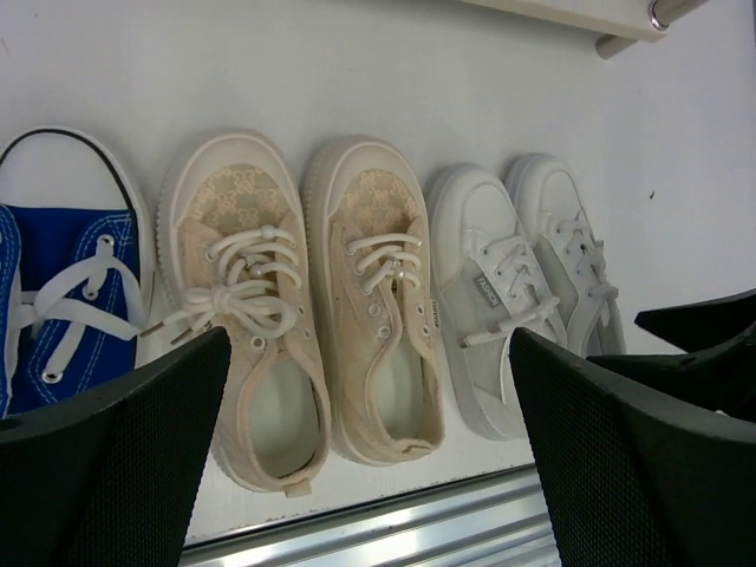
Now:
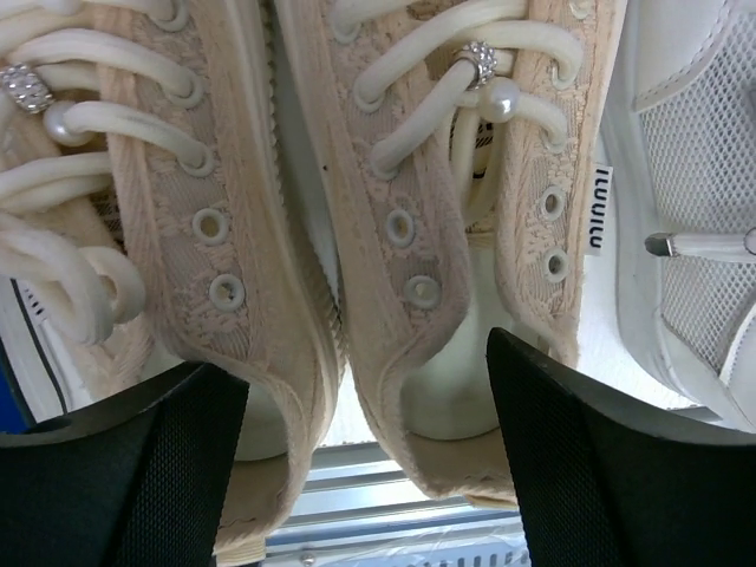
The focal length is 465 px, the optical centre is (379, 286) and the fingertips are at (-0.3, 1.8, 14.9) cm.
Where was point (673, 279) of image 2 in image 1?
[472, 360]
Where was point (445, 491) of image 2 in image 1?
[397, 440]
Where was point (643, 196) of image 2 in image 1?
[452, 326]
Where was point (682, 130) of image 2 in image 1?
[457, 296]
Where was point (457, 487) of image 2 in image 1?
[402, 438]
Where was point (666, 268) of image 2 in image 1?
[468, 355]
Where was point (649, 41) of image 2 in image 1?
[439, 267]
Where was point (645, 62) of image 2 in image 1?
[440, 273]
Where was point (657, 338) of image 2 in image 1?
[475, 398]
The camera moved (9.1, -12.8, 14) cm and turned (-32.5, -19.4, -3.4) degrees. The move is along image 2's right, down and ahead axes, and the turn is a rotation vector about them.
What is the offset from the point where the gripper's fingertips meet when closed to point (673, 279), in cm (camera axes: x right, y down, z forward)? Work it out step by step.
Same point in image 1: (472, 360)
Lens distortion: small
Corrected for the turn = (472, 360) rotated by (32.5, 19.4, 3.4) degrees = (678, 85)
Parallax in y = 85 − 279 = -194 px
Pixels from centre = 85 − 286 = -201 px
Depth = (focal length × move down − pixels from centre × move ahead) ÷ parallax = (465 × (-12.8) − (-201) × 14) ÷ (-194) = (-5952 − (-2814)) ÷ (-194) = -3138 ÷ (-194) = 16.2 cm
Right of the camera ≈ 10.4 cm
Down from the camera ≈ -0.2 cm
From the fingertips = (right, down, depth) − fingertips = (10.4, -0.2, 16.2) − (-0.3, 1.8, 14.9) = (10.7, -2.0, 1.3) cm
Between the fingers? no
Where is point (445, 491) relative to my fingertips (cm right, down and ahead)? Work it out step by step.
Same point in image 1: (397, 440)
Lens distortion: small
Corrected for the turn = (397, 440) rotated by (32.5, 19.4, 3.4) degrees = (564, 173)
Parallax in y = 173 − 491 = -318 px
Pixels from centre = 173 − 286 = -113 px
Depth = (focal length × move down − pixels from centre × move ahead) ÷ parallax = (465 × (-12.8) − (-113) × 14) ÷ (-318) = (-5952 − (-1582)) ÷ (-318) = -4370 ÷ (-318) = 13.7 cm
Right of the camera = (x − centre x) × depth ÷ focal length = (445 − 379) × 13.7 ÷ 465 = 1.9 cm
Down from the camera = (y − centre y) × depth ÷ focal length = (491 − 286) × 13.7 ÷ 465 = 6.0 cm
From the fingertips = (right, down, depth) − fingertips = (1.9, 6.0, 13.7) − (-0.3, 1.8, 14.9) = (2.2, 4.2, -1.2) cm
Between the fingers? maybe
